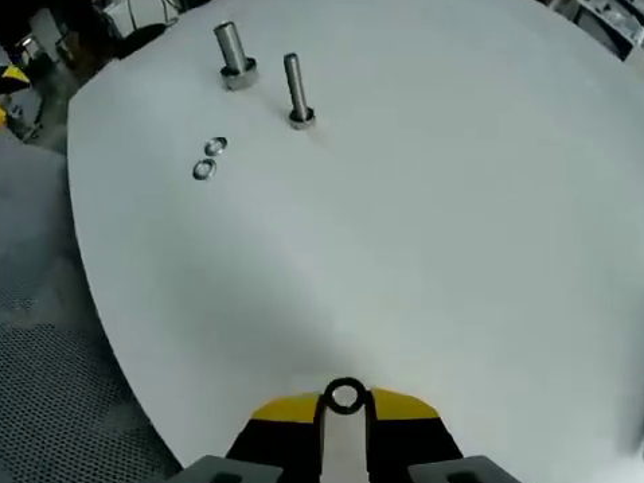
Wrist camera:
Prompt: Can you tell how far the surface at (475, 296) is from the camera?
Response: Approx. 14.5 centimetres.

Prompt: In terms of depth, which comes first from the camera: the surface at (436, 343) or the surface at (191, 158)?
Response: The surface at (436, 343).

Prompt: From this vantage point, how far off is the surface at (179, 390)?
Response: Approx. 13.7 centimetres.

Prompt: In terms of depth, which comes first from the camera: the surface at (375, 370) or the surface at (448, 166)?
Response: The surface at (375, 370).

Prompt: The surface at (209, 281) — depth?
Response: Approx. 16.3 centimetres.

